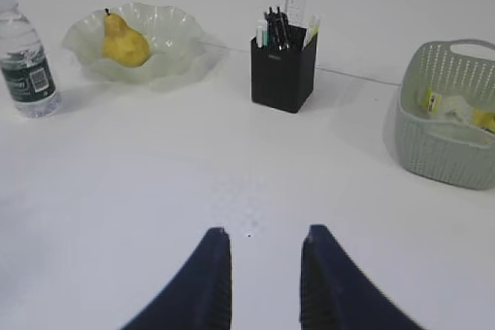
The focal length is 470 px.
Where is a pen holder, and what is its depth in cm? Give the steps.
Location: (282, 74)
Edge pixels: (251, 75), (313, 74)
Apparent size = sqrt((313 - 251)**2 + (75 - 74)**2) = 62 px
True size ~ 9.2 cm
Depth = focal length * true size / apparent size = 470 * 9.2 / 62 = 69.7 cm
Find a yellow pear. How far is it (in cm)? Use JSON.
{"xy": [125, 47], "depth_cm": 75.1}
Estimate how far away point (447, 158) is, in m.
0.551
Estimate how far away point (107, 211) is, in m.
0.551
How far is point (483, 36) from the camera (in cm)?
87.2
